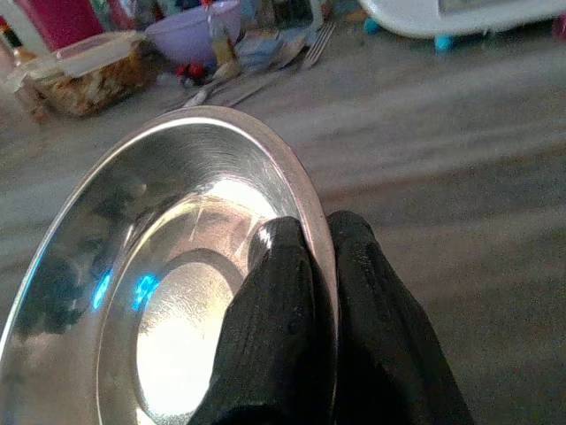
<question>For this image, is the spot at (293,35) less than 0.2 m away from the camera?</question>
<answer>nope</answer>
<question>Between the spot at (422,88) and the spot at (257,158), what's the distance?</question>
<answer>0.211 m</answer>
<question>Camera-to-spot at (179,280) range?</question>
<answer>0.146 m</answer>
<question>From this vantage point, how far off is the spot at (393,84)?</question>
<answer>0.292 m</answer>
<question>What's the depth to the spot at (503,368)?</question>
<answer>0.115 m</answer>
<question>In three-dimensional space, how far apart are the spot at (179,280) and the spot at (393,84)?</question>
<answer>0.236 m</answer>
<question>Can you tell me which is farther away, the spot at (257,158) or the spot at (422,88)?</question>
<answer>the spot at (422,88)</answer>
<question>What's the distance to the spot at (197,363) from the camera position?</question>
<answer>0.128 m</answer>
